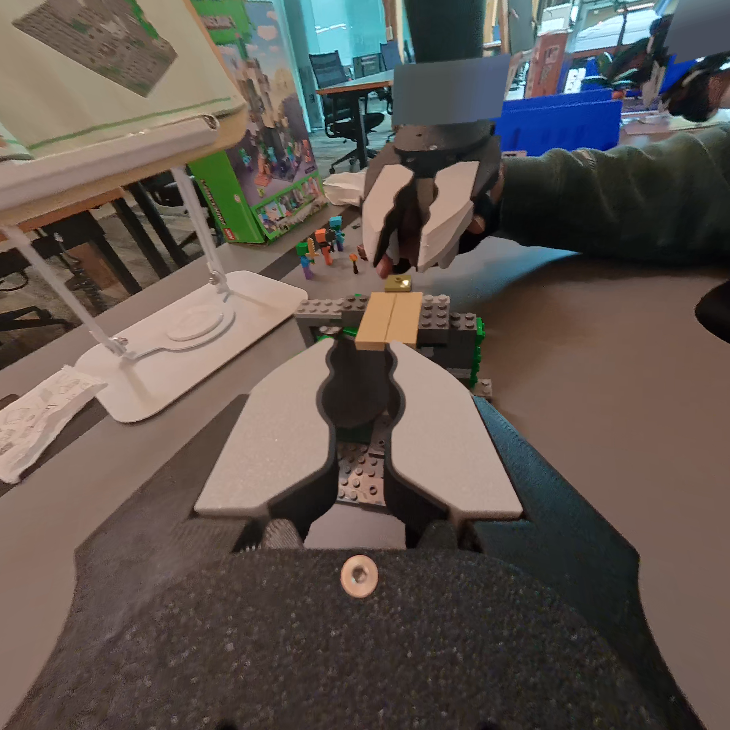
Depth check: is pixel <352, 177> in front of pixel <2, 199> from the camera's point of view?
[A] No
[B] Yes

A

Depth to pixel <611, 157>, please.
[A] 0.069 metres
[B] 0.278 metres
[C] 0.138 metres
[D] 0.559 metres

B

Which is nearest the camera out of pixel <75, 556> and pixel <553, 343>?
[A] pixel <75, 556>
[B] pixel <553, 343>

A

